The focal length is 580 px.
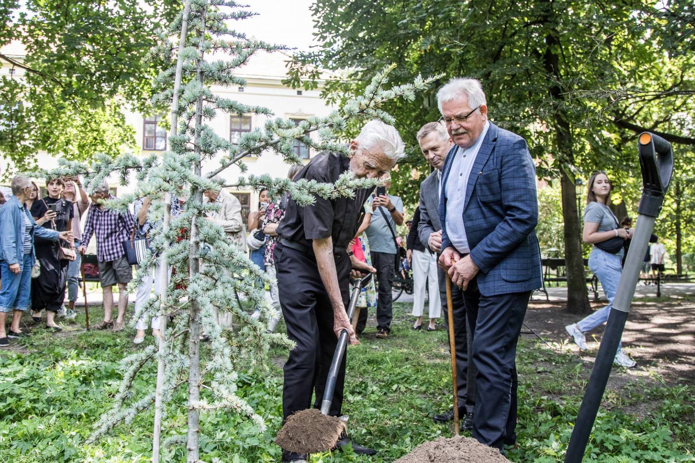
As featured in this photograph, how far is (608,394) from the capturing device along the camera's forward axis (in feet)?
16.6

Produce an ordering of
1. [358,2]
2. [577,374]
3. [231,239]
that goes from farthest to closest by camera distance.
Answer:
[358,2] → [577,374] → [231,239]

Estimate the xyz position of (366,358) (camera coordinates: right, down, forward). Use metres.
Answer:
(0.21, 1.43, 6.59)

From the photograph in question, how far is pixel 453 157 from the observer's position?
385 centimetres

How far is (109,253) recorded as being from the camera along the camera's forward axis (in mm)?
8062

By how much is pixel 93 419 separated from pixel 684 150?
14089mm

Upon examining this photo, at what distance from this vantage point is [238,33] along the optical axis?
7.18ft

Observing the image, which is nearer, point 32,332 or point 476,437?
point 476,437

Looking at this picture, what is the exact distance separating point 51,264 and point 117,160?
717 centimetres

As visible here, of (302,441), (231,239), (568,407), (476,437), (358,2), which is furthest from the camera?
(358,2)

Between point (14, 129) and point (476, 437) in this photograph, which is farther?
point (14, 129)

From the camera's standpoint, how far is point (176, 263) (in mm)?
1963

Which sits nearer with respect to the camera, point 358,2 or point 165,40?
point 165,40

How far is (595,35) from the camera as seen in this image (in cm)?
933

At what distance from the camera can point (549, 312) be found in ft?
38.0

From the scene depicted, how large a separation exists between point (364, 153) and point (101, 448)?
7.83ft

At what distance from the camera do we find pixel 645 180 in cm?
193

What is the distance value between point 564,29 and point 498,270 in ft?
24.0

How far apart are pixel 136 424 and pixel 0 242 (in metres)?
4.42

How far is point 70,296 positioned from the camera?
34.4 feet

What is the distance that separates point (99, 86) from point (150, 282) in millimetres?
5262

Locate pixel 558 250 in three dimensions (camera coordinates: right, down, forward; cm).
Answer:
(1053, 95, 2961)

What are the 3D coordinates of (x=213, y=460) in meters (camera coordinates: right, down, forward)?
(-0.72, 1.24, 3.14)
